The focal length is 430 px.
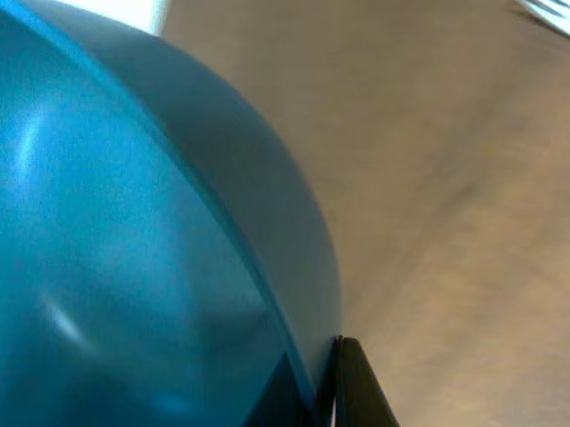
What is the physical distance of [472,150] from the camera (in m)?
0.30

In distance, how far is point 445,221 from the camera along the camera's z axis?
31.4 centimetres

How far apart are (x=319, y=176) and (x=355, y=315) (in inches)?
4.94

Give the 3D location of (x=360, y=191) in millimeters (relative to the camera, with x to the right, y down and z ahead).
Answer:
(64, -19, 357)

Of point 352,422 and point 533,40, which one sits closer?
point 352,422

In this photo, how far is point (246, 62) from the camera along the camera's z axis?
1.398 ft

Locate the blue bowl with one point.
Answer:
(90, 234)

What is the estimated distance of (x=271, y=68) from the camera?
16.01 inches

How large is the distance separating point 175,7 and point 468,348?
0.46 meters

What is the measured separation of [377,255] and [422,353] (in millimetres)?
85

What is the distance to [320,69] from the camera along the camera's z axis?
0.37 metres

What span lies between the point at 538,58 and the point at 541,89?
20 mm

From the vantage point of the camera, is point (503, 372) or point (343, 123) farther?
point (343, 123)

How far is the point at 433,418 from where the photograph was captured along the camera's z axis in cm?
33.4

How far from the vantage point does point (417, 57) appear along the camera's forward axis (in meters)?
0.32

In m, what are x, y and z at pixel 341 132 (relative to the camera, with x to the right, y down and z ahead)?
(0.049, -0.069, 0.364)

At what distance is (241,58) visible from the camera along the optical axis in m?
0.43

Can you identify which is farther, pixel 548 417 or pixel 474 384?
pixel 474 384
